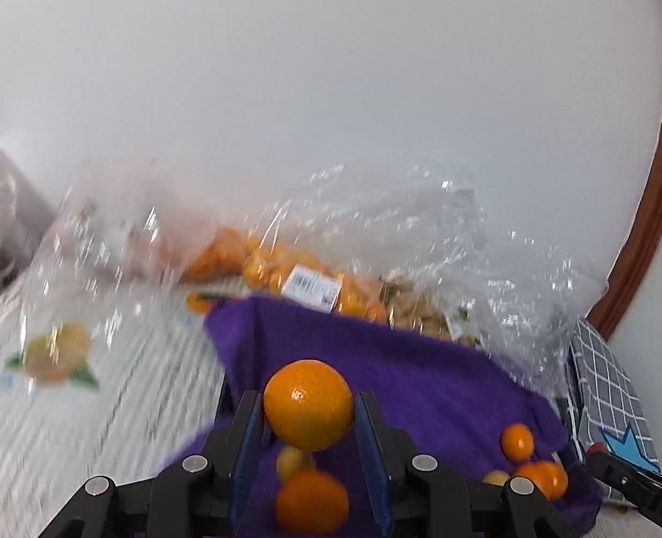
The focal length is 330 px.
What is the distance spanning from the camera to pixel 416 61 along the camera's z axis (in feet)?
1.203

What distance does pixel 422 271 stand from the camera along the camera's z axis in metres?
0.398

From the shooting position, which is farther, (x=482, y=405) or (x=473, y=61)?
(x=473, y=61)

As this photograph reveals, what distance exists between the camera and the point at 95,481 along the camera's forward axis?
0.054 m

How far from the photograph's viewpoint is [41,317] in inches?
6.82

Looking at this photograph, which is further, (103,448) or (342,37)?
(342,37)

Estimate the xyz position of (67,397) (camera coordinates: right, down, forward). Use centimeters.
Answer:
(-18.0, 8.1, 16.0)

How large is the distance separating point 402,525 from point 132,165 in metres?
0.481

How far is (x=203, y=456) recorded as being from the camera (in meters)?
0.071

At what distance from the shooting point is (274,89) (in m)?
0.369

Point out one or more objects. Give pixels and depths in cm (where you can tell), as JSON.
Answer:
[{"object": "tabletop", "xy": [17, 427]}, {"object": "label", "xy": [313, 287], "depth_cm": 35.5}, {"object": "bagged oranges", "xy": [259, 264], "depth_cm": 36.0}]

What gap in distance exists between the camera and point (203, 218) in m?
0.339

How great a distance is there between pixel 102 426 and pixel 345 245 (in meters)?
0.314

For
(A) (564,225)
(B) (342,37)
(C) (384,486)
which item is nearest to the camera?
(C) (384,486)

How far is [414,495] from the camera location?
0.215 ft

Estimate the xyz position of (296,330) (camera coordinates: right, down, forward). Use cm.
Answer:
(-3.0, 5.4, 28.4)

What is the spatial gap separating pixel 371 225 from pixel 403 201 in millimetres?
53

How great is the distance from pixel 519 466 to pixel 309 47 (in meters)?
0.510
